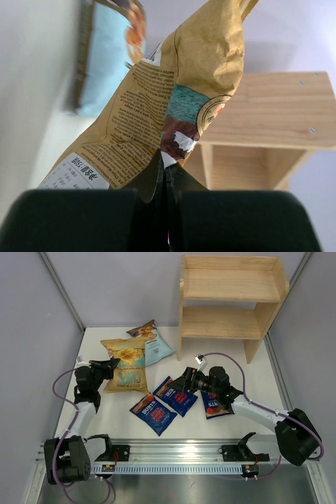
Prompt: What's the depth of the wooden shelf at 273,112 in this frame?
Response: 44.0 cm

Prompt: Looking at this photo, what's the depth of the point at 291,152?
Response: 49.9 cm

Prompt: Say the depth of the point at 247,100.
Response: 46.8 cm

